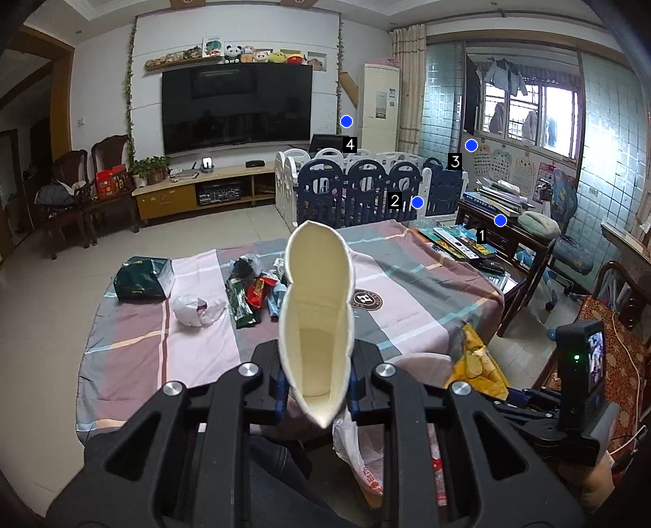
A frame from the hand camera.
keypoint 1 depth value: 0.89 m
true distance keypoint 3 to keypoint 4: 2.06 m
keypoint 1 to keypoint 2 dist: 1.25 m
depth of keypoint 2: 2.09 m
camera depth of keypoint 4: 2.81 m
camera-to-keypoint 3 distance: 3.03 m
